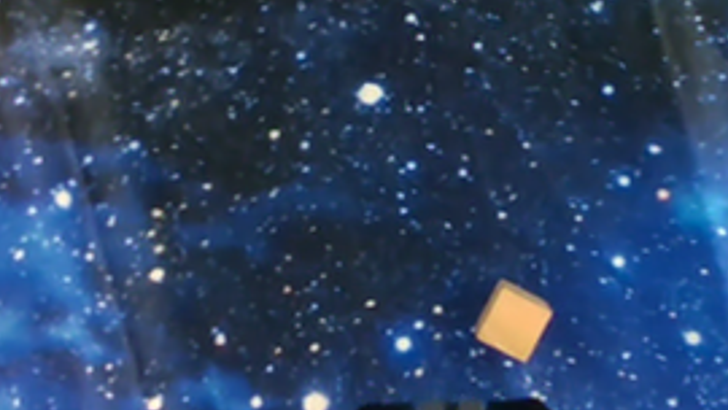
distance from camera to the spot at pixel column 411, row 338:
17.3in.
distance camera to the spot at pixel column 106, row 405:
17.7in.
the spot at pixel column 413, row 179 camera depth:
17.1in.
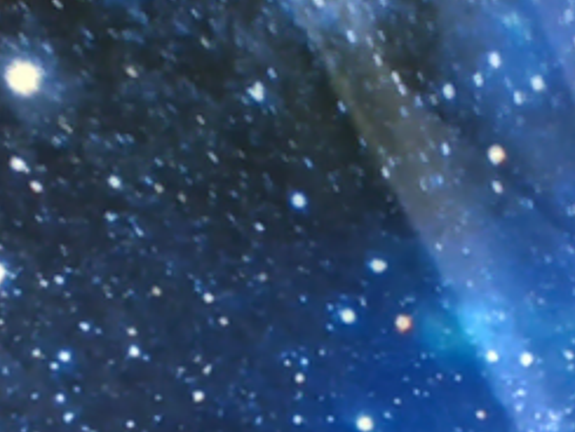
distance from camera to the spot at pixel column 540, row 71:
10.9in.
distance camera to the spot at pixel column 254, row 268:
11.0in.
the spot at pixel column 235, row 348 camera depth:
11.0in.
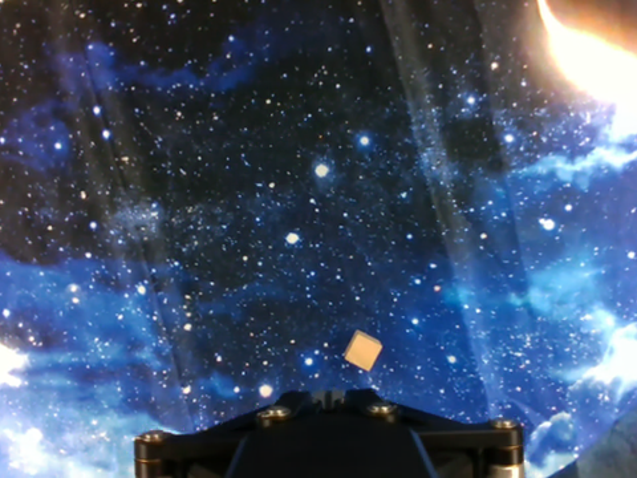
distance from camera to the spot at pixel column 56, row 187:
17.2in.
distance camera to the spot at pixel column 316, row 114:
16.8in.
the spot at pixel column 588, row 185 camera depth:
16.7in.
